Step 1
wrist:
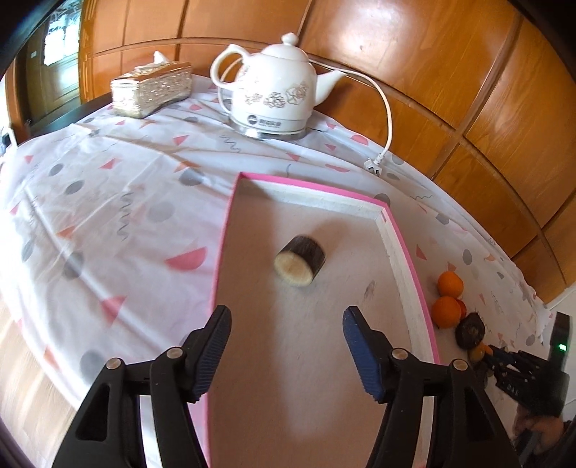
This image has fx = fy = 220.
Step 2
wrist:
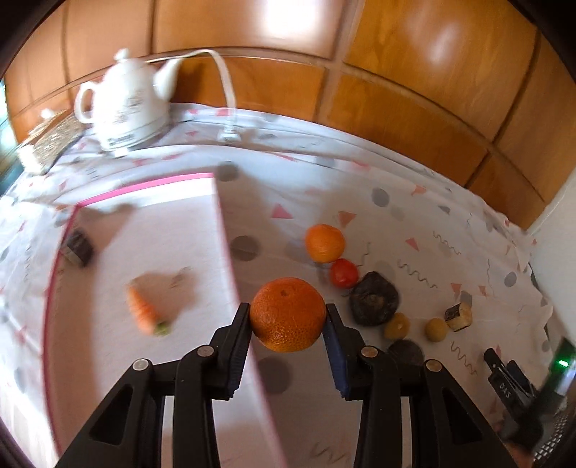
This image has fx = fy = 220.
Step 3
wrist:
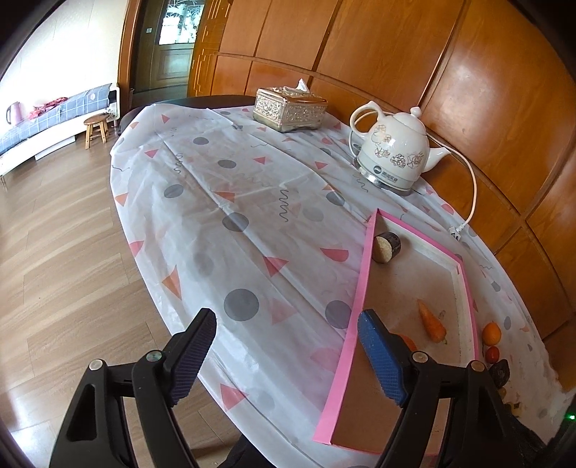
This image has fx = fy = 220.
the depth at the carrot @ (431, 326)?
Roughly 20.5 cm.

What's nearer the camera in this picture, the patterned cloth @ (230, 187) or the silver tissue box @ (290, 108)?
The patterned cloth.

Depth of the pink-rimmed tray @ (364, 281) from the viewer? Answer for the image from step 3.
Roughly 21.0 cm.

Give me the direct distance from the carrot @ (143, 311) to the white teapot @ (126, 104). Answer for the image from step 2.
Roughly 32.2 cm.

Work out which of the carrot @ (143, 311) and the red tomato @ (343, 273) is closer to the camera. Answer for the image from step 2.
The carrot.

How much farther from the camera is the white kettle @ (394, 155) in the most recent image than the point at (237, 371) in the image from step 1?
23.6 cm.

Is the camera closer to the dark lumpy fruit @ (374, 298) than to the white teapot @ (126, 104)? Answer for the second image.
Yes.

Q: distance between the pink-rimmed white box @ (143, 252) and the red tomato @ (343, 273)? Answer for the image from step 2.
Roughly 19.4 cm.

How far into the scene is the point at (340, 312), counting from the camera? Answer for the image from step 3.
Roughly 20.8 cm.

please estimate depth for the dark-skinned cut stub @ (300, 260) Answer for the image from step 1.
Roughly 17.3 cm.

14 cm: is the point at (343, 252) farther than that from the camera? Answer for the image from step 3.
Yes.

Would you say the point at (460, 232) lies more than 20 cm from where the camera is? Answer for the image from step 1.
Yes.

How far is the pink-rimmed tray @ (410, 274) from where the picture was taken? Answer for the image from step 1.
Roughly 20.5 cm.

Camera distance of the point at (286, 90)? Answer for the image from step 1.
Roughly 27.6 cm.

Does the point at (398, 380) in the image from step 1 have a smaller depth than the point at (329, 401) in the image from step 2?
Yes.

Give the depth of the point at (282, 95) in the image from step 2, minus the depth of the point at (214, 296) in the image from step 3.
14.8 cm.

